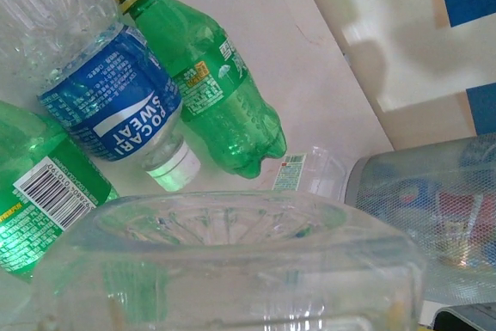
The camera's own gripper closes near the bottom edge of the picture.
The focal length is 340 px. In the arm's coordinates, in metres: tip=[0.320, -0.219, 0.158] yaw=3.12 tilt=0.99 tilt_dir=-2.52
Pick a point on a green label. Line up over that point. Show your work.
Green label: at (206, 82)
Where the gripper would land: (35, 277)
Error right in the image ~ 0.077 m
Error up in the image ~ 0.118 m
Image right, in the arm's axes = (cos(yaw), sin(yaw)) = (cos(3.12), sin(3.12)) = (-1.000, 0.022)
Image up, in the arm's axes = (-sin(yaw), cos(yaw)) = (-0.022, -1.000)
Move = error right * image right + error up * image up = 0.077 * (-1.000, 0.022) + 0.118 * (-0.022, -1.000) = (-0.080, -0.116) m
New position = tip + move = (0.320, -0.219) + (-0.080, -0.116) = (0.240, -0.335) m
Distance to move = sqrt((-0.080)**2 + (-0.116)**2) = 0.141 m
Lined up already (within 0.02 m)? 0.141 >= 0.02, so no
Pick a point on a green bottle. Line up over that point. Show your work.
Green bottle: at (225, 110)
Where the gripper would land: (35, 277)
Error right in the image ~ 0.096 m
Error up in the image ~ 0.104 m
Image right, in the arm's axes = (cos(yaw), sin(yaw)) = (cos(3.12), sin(3.12)) = (-1.000, 0.022)
Image up, in the arm's axes = (-sin(yaw), cos(yaw)) = (-0.022, -1.000)
Move = error right * image right + error up * image up = 0.096 * (-1.000, 0.022) + 0.104 * (-0.022, -1.000) = (-0.098, -0.102) m
New position = tip + move = (0.320, -0.219) + (-0.098, -0.102) = (0.222, -0.321) m
Distance to move = sqrt((-0.098)**2 + (-0.102)**2) = 0.141 m
Lined up already (within 0.02 m)? 0.141 >= 0.02, so no
